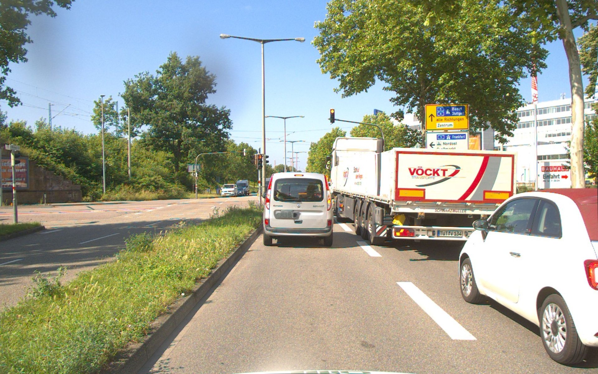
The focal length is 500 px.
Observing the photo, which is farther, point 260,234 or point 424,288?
point 260,234

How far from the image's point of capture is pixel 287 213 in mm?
12172

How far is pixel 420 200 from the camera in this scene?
10.2 meters

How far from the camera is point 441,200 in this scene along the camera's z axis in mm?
10186

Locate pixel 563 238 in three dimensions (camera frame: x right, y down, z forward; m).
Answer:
(2.43, 0.48, 4.70)

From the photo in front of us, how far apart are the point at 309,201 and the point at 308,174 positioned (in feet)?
2.12

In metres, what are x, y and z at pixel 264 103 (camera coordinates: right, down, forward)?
(-2.47, -4.82, 31.61)

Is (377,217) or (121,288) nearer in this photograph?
(121,288)

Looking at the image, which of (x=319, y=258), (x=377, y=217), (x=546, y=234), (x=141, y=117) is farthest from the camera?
(x=141, y=117)

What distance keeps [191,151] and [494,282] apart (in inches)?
2805

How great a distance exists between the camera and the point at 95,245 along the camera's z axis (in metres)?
13.8

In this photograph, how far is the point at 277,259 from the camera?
10229 mm

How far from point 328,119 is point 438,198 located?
22.0 meters

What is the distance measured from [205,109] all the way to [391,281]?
2946 inches

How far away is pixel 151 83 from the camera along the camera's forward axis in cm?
7767

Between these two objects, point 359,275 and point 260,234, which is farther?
point 260,234

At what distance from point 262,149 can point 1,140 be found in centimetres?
2829

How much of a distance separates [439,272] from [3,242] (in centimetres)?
1387

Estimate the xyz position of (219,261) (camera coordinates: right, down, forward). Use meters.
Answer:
(-1.51, 1.31, 9.00)

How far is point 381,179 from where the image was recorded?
10.2 meters

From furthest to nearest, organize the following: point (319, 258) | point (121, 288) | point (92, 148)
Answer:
point (92, 148)
point (319, 258)
point (121, 288)

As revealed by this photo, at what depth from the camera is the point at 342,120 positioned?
106ft

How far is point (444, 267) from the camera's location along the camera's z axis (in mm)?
9520
